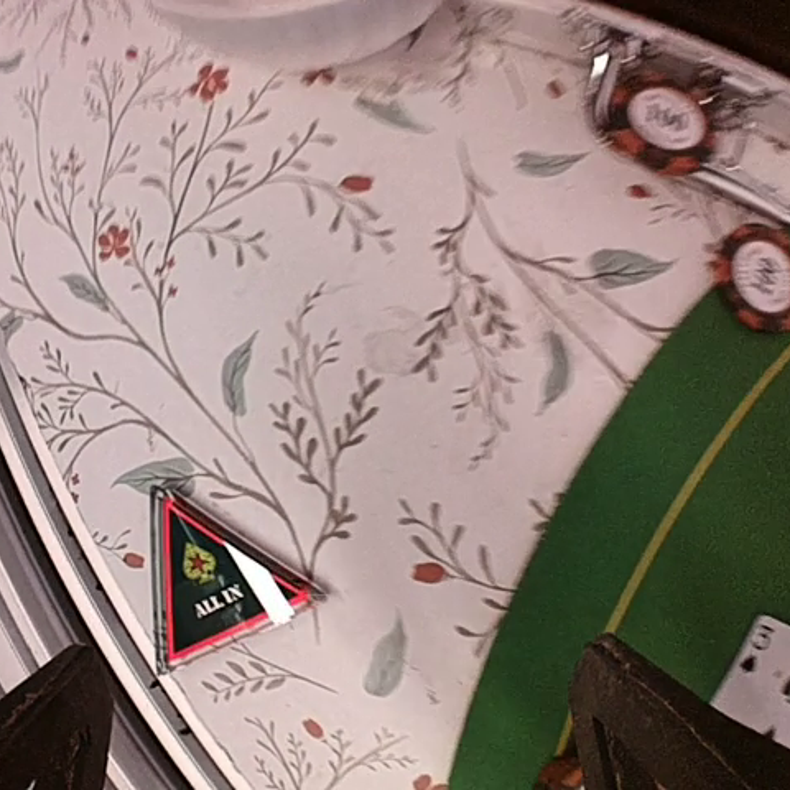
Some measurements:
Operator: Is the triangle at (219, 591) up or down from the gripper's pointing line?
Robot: down
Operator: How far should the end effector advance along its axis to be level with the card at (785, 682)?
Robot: 1.6 cm
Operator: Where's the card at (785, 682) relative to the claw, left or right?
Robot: right
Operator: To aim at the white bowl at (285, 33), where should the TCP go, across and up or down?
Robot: left 1.5 cm; up 12.2 cm
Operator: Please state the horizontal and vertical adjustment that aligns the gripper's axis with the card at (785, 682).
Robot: right 16.0 cm; down 6.4 cm
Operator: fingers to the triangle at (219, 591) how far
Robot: 9.3 cm
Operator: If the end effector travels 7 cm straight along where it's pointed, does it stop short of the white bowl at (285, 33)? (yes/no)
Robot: yes
